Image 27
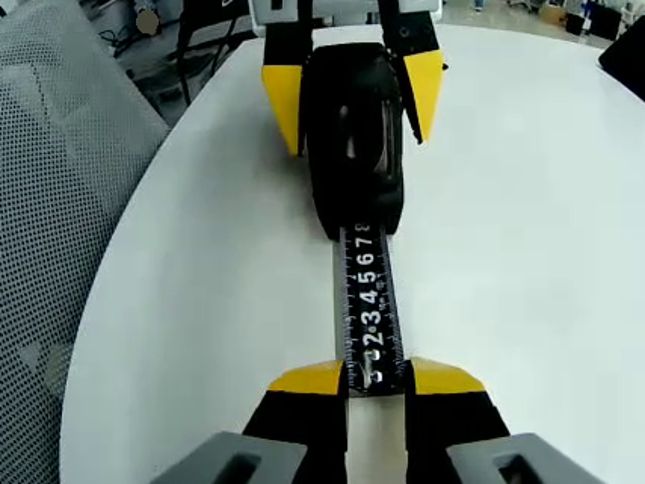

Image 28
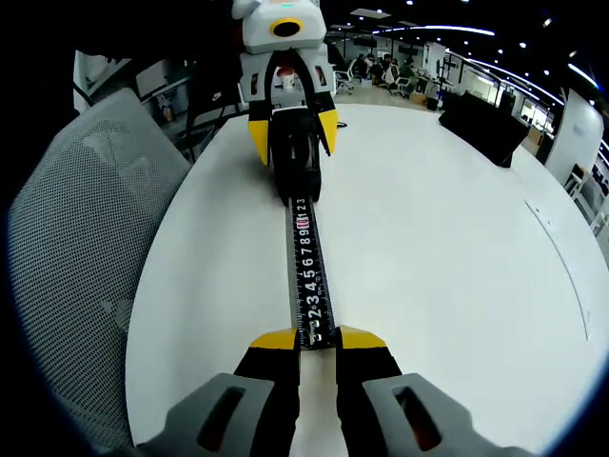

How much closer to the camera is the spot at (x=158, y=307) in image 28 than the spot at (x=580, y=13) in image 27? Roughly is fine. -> 2133 mm.
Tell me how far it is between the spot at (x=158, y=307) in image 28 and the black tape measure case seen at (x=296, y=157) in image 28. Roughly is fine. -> 186 mm.
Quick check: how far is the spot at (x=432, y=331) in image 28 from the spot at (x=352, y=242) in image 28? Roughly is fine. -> 100 mm.
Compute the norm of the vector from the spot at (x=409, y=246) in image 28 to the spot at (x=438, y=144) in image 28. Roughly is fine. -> 291 mm.
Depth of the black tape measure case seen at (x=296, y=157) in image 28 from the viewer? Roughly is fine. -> 171 mm.
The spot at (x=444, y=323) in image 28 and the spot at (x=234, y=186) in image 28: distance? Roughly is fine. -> 264 mm.
